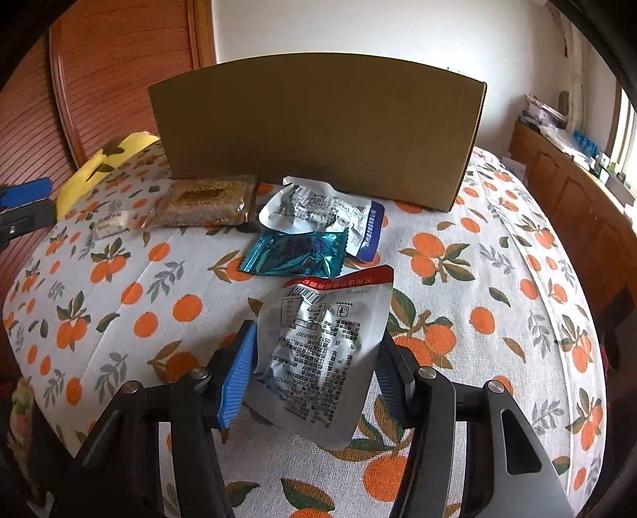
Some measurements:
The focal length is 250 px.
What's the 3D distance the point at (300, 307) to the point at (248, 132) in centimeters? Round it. 16 cm
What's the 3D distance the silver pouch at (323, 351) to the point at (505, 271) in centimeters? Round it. 16 cm
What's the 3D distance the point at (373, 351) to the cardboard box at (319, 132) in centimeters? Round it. 16 cm
